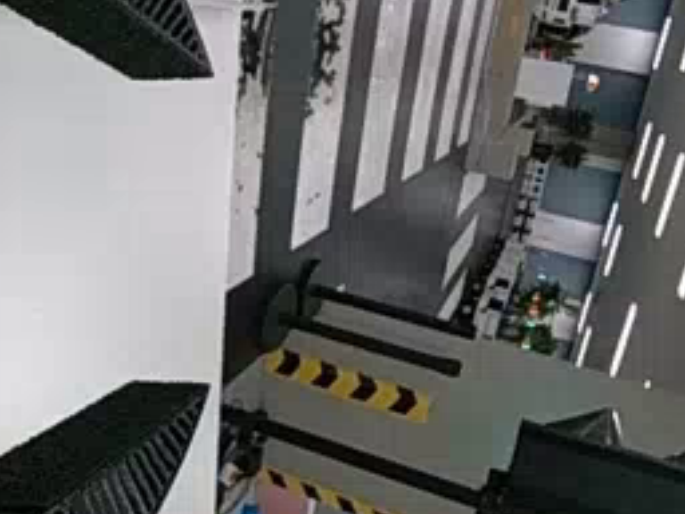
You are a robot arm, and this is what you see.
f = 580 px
Input: What's the z-distance of point column 466, row 202 from the camera?
a: 0.9 m
b: 1.8 m
c: 3.7 m
d: 7.4 m
Output: d
Input: What distance is there between point column 311, row 49 and point column 638, row 330?
a: 10.5 m
b: 24.8 m
c: 16.2 m
d: 6.9 m
Output: d
Input: Depth-wise, which is further back, point column 341, row 164 or point column 638, row 330?
a: point column 638, row 330
b: point column 341, row 164
Output: a
Input: Need to know the nearer one: point column 311, row 49 or point column 619, row 352.
a: point column 311, row 49
b: point column 619, row 352
Output: a
Input: Which is nearest the camera out of point column 592, row 14 and point column 381, row 49?
a: point column 381, row 49
b: point column 592, row 14
Output: a
Input: How far is point column 592, row 14 away from point column 619, row 352?
a: 7.5 m
b: 2.5 m
c: 5.2 m
d: 3.6 m
Output: c
Input: how far between point column 381, row 49 and point column 466, row 202
a: 2.2 m
b: 4.6 m
c: 3.2 m
Output: b
